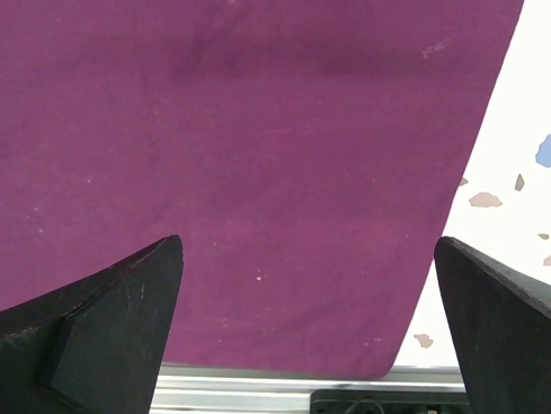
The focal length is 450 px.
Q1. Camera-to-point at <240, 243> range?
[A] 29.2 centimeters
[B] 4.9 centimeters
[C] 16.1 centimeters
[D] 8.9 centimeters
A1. A

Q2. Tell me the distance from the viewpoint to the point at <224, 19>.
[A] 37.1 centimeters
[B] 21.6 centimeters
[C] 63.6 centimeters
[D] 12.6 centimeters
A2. B

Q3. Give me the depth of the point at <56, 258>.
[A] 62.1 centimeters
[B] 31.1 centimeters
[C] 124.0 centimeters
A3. B

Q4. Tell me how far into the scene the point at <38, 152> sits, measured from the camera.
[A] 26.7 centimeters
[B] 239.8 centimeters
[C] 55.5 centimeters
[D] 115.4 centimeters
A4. A

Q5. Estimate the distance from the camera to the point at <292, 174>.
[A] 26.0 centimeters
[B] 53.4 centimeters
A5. A

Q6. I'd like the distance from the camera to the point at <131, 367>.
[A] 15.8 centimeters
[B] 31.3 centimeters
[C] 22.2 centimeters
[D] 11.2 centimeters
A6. D

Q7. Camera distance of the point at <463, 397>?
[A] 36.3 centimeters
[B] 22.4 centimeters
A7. A

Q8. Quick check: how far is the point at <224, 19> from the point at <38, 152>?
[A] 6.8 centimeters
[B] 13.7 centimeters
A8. B

